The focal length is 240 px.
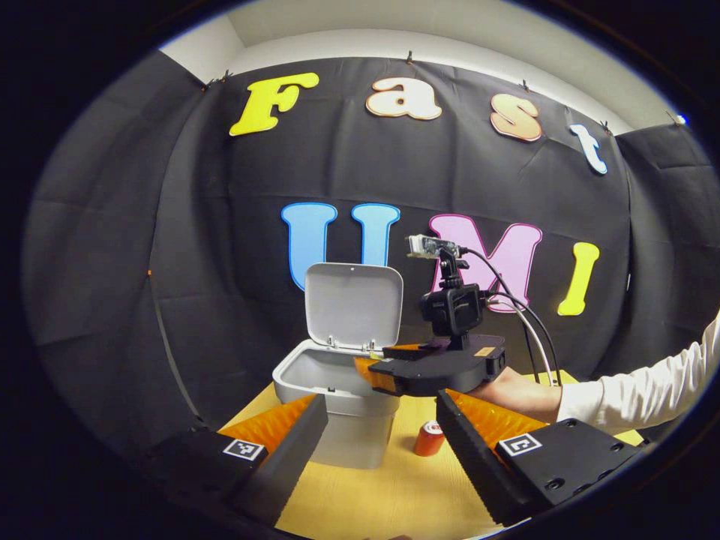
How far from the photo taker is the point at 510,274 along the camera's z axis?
612 mm

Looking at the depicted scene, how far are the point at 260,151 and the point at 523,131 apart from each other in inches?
33.49

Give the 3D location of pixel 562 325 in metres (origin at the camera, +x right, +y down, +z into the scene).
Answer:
(0.734, 0.225, 0.621)

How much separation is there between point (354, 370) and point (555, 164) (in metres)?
0.946

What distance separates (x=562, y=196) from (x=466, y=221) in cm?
39.3

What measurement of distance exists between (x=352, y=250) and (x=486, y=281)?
403 millimetres

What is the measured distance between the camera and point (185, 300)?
65.7 cm

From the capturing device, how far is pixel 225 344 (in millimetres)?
759

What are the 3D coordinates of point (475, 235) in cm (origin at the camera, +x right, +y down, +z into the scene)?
(31.8, -11.3, 60.7)

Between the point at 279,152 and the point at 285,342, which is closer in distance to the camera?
the point at 279,152

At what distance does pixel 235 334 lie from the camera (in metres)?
0.774

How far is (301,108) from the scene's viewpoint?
0.581 metres

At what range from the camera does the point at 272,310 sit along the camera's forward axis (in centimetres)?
75.0

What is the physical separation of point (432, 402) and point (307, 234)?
70.0 centimetres

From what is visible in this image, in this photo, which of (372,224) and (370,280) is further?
(372,224)

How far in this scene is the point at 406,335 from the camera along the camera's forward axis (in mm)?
720

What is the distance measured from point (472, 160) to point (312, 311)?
631mm

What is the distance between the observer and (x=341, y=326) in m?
0.497

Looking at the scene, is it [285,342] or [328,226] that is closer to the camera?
[328,226]

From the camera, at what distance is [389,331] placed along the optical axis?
48.2 cm

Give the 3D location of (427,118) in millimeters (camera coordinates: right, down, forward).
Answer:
(193, -522, 570)
